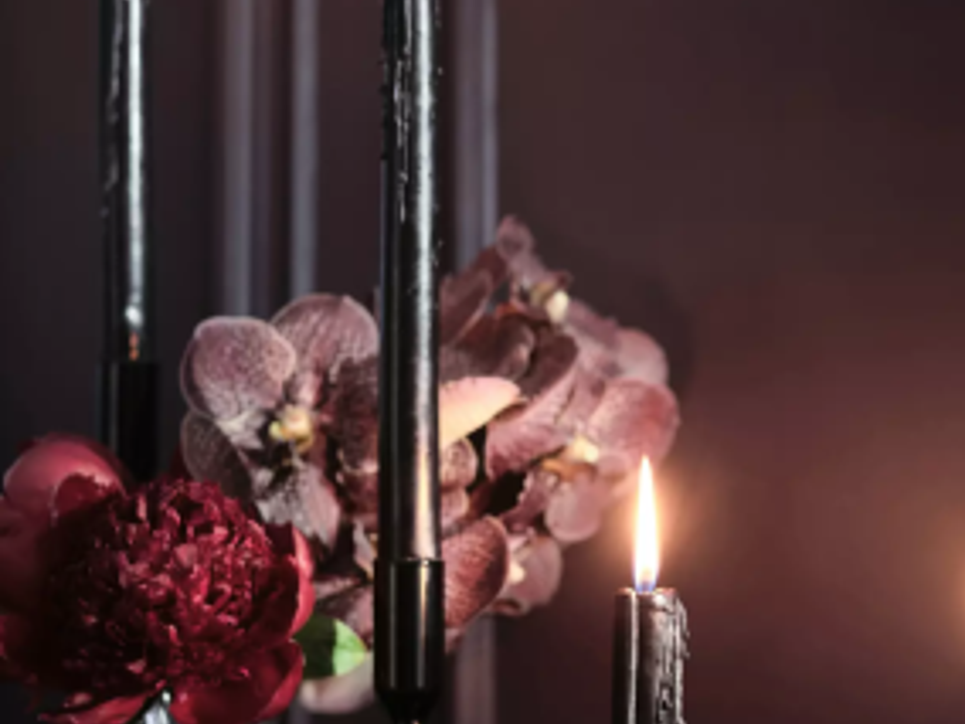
the flower arrangement located at (x=494, y=433) vs the gray dripping candle located at (x=647, y=701) nearer camera:
The gray dripping candle
range the black candle on holder located at (x=127, y=209) to the flower arrangement located at (x=494, y=433):
0.21 meters
the point at (x=327, y=542) ↔ the gray dripping candle located at (x=647, y=701) distance:
0.31 meters
sensor-to-black candle on holder located at (x=127, y=209) distance:
1.49 meters
the point at (x=521, y=712) distance from lens:
1.64 meters
depth excess of the point at (x=579, y=42) over the point at (x=327, y=542):
0.23 meters
